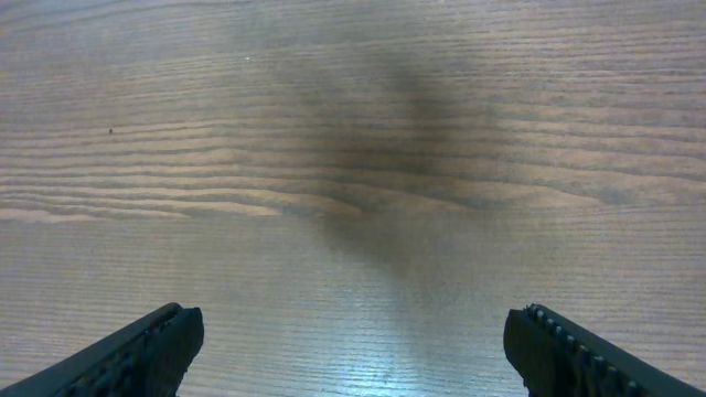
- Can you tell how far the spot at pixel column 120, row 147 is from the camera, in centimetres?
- The distance between the lens and the spot at pixel column 120, row 147 is 29.9 centimetres.
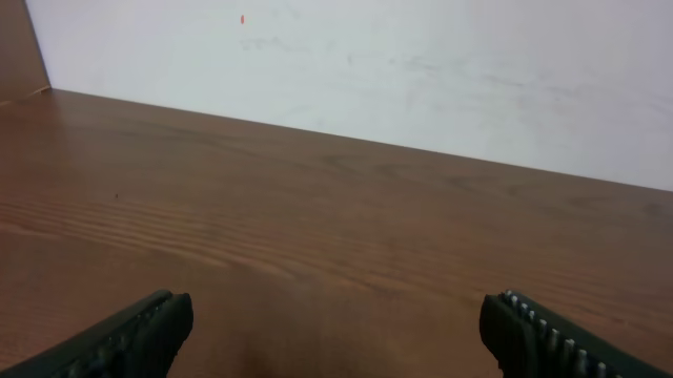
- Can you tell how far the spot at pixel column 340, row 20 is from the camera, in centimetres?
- The distance between the lens and the spot at pixel column 340, row 20 is 51.8 centimetres.
